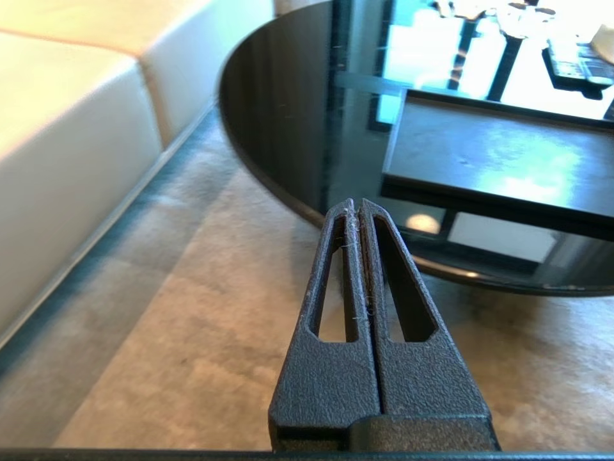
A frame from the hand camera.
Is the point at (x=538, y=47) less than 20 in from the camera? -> No
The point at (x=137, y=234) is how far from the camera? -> 43.7 in
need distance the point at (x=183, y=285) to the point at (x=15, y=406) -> 15.0 in
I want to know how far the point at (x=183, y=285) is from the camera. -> 38.9 in
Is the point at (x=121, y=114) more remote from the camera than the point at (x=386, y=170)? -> Yes
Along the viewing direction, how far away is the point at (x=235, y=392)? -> 31.8 in
